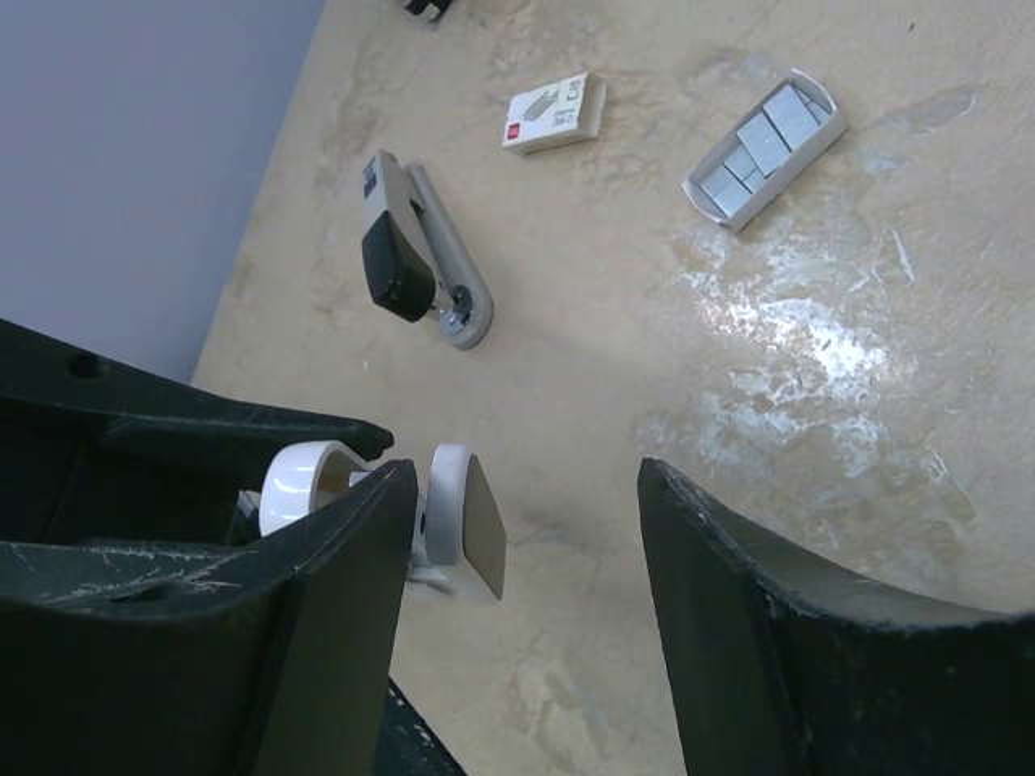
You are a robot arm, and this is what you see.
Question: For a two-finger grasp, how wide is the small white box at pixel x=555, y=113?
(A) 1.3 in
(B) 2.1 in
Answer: A

